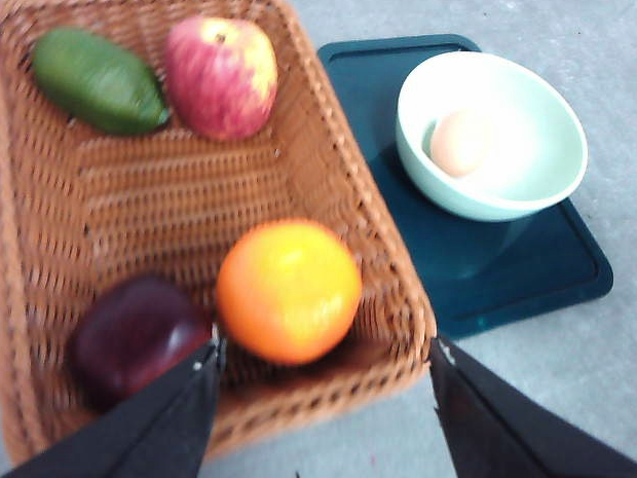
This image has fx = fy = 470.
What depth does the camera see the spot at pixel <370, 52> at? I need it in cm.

41.9cm.

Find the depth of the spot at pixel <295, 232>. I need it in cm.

24.6cm.

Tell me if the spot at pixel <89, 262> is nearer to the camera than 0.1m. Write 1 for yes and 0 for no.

0

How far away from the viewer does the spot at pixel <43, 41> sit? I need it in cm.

28.4cm.

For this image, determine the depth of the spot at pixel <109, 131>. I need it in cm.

30.6cm.

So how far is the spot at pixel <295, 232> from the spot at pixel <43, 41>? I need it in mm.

194mm.

